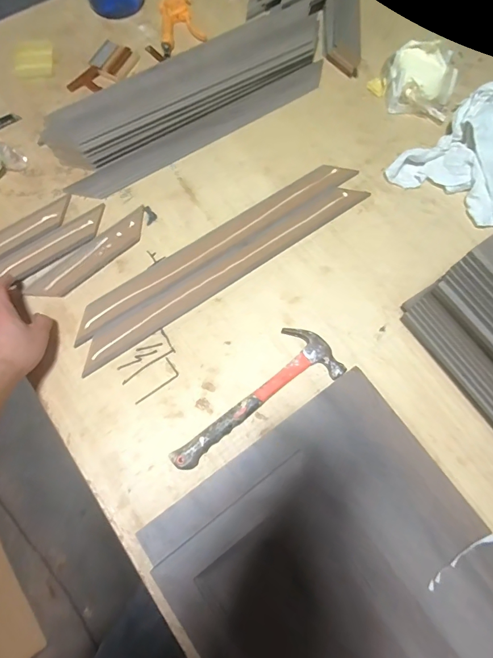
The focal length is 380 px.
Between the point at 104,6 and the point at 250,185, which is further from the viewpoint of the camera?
the point at 104,6

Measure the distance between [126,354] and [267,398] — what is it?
0.213 m

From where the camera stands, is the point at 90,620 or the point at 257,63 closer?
the point at 257,63

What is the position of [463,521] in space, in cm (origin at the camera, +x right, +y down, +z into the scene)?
(28.2, 25.1, 49.8)

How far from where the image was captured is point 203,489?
50.6 cm

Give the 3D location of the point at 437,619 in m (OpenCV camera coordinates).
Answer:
(0.235, 0.357, 0.471)

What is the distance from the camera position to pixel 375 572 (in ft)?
1.548

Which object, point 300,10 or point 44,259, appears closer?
point 44,259

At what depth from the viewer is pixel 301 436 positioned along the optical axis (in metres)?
0.517

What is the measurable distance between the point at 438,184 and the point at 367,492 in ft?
1.697

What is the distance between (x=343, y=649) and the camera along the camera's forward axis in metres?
0.444

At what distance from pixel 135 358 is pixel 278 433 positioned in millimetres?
230

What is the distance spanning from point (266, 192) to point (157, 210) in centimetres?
18.3

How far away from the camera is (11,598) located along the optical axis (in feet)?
3.742

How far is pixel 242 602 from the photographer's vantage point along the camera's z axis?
460 mm

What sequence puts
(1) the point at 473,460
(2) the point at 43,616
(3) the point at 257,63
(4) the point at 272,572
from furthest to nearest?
1. (2) the point at 43,616
2. (3) the point at 257,63
3. (1) the point at 473,460
4. (4) the point at 272,572

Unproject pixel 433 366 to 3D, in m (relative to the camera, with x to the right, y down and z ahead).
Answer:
(0.276, 0.055, 0.565)

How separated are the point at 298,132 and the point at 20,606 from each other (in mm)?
1474

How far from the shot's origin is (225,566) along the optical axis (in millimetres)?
468

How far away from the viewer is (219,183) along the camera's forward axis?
64.9 centimetres

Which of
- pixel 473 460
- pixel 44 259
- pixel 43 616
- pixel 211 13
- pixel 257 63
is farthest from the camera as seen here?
pixel 43 616

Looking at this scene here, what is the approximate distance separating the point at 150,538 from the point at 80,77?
0.773 m

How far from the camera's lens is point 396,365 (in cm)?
56.6
